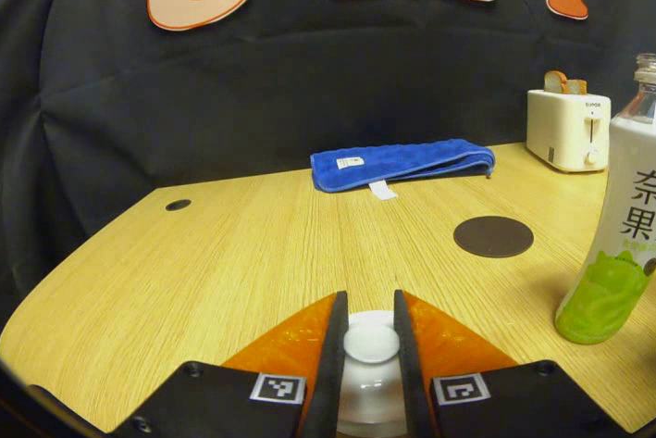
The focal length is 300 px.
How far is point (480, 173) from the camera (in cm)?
54.0
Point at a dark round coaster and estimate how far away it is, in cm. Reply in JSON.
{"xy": [491, 235], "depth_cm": 32.7}
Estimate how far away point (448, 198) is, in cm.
45.4
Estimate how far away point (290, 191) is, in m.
0.553
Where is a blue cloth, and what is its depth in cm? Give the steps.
Location: (401, 161)
Endpoints: (313, 173), (492, 152)
Size in pixels = √((492 − 313)² + (173 − 152)²) = 180 px
True size ≈ 35.5 cm
Distance from the camera = focal length × true size ÷ size in pixels = 300 × 35.5 ÷ 180 = 59.2 cm
